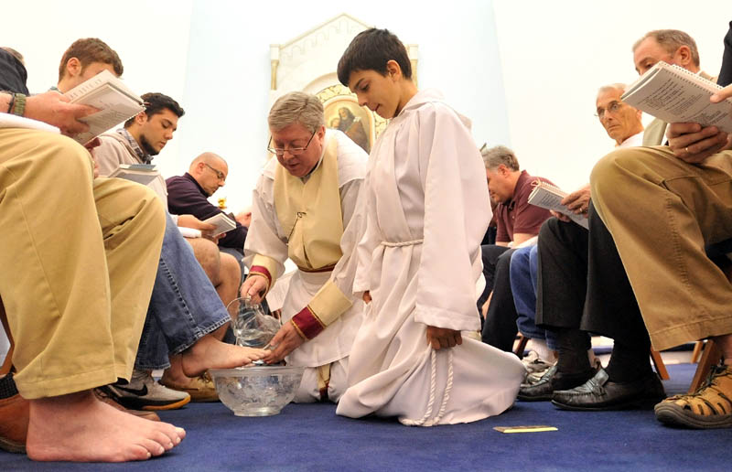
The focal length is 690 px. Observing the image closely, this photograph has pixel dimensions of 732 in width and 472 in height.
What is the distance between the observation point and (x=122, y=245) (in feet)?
5.43

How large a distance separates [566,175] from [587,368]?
4.86 meters

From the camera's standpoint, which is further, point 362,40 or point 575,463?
point 362,40

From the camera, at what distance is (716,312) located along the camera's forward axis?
1735mm

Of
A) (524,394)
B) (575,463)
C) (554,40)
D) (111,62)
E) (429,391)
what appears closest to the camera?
(575,463)

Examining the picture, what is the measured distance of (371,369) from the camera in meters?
2.26

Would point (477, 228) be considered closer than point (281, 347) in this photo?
Yes

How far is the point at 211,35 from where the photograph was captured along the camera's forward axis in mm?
8578

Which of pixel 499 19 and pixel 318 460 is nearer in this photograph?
pixel 318 460

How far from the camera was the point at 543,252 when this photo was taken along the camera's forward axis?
2629mm

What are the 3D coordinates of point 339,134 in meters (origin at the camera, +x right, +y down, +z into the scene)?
(-0.12, -0.48, 3.23)

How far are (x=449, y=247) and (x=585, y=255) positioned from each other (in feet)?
2.63

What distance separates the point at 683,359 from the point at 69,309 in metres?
4.70

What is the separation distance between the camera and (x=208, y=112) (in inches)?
329

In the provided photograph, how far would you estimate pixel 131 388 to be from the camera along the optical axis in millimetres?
2348

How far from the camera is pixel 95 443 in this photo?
1.40m

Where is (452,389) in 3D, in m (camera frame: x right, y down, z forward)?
(0.26, 0.46, 2.08)

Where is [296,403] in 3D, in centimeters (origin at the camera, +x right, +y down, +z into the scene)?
(-28, 68, 280)

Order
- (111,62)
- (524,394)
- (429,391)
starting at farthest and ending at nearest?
(111,62) > (524,394) > (429,391)

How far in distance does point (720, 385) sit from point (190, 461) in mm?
1281

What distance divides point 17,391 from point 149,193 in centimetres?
56

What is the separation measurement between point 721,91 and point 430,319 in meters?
0.94

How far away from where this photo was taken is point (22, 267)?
4.63 feet
